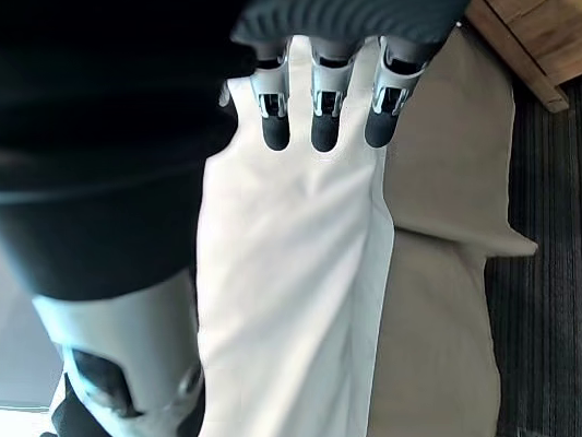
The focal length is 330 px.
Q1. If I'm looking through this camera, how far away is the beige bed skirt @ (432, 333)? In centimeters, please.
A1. It's roughly 36.7 centimeters from the lens.

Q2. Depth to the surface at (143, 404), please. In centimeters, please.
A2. Its depth is about 6.8 centimeters.

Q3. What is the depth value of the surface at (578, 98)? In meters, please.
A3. It's roughly 0.627 meters from the lens.

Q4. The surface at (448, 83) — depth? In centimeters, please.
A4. I'd estimate 49.7 centimeters.

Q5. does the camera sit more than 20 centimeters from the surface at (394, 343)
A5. Yes

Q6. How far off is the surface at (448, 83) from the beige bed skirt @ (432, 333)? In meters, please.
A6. About 0.368 meters apart.

